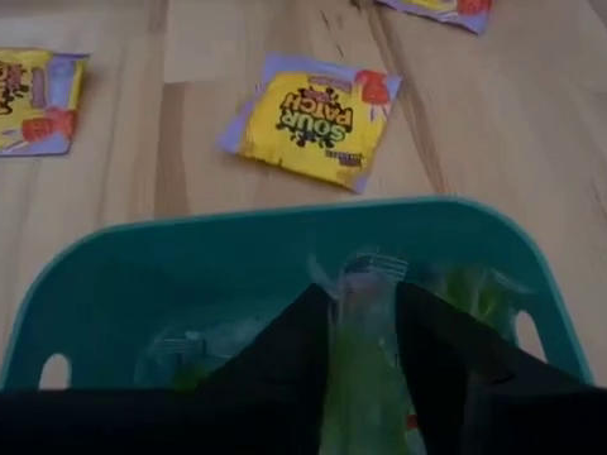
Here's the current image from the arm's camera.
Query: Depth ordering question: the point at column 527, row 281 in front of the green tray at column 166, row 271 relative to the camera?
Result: yes
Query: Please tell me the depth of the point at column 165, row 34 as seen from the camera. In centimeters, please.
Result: around 26.7 centimetres
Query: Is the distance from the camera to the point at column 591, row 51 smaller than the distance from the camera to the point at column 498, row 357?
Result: no
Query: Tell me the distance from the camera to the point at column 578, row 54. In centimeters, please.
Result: around 23.6 centimetres
